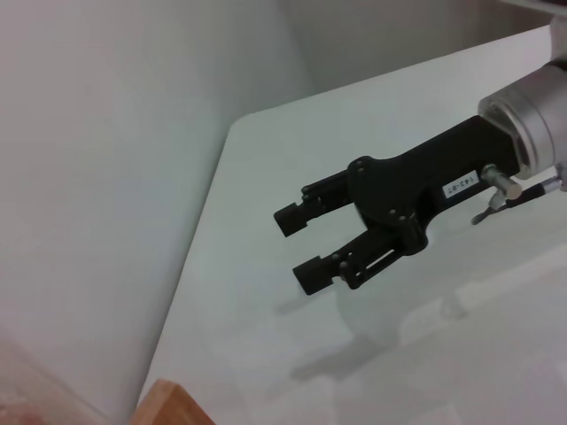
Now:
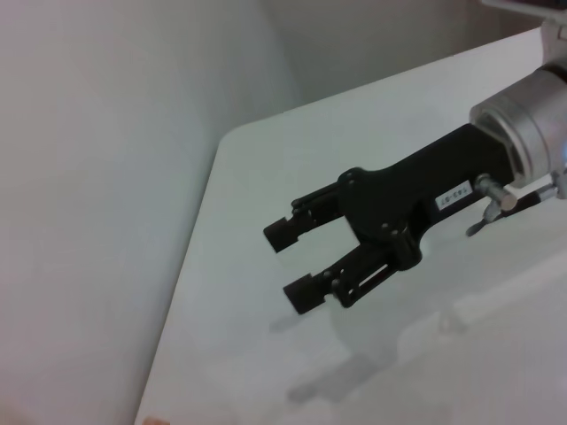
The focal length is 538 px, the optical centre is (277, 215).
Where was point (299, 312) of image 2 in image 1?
[307, 293]
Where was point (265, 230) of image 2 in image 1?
[275, 214]
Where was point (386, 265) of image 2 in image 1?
[393, 250]
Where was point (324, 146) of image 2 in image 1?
[332, 136]
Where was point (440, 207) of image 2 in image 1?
[447, 195]
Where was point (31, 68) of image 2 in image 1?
[48, 49]
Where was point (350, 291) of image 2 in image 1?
[357, 274]
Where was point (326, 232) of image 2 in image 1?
[332, 219]
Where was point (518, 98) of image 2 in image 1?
[526, 92]
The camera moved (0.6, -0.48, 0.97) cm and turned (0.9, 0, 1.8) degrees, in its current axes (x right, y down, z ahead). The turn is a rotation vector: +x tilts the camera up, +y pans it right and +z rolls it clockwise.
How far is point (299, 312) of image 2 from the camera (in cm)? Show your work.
Match in image 1: (307, 293)
Lens distortion: small
Corrected for the turn = (307, 293) rotated by (-0.9, 0, -1.8) degrees = (310, 301)
Parallax in x = 310 - 299 = 11 px
Pixels from centre = 310 - 277 = 33 px
Depth = (focal length * move right - pixels from centre * move ahead) / parallax = (538 * 0.6 - 33 * 0.97) / 11 = (322.8 - 32.01) / 11 = 290.79 / 11 = 26.4 cm
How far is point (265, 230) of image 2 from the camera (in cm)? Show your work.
Match in image 1: (275, 214)
Lens distortion: small
Corrected for the turn = (275, 214) rotated by (-0.9, 0, -1.8) degrees = (275, 223)
Parallax in x = 275 - 265 = 10 px
Pixels from centre = 275 - 277 = -2 px
Depth = (focal length * move right - pixels from centre * move ahead) / parallax = (538 * 0.6 - (-2) * 0.97) / 10 = (322.8 - (-1.94)) / 10 = 324.74 / 10 = 32.5 cm
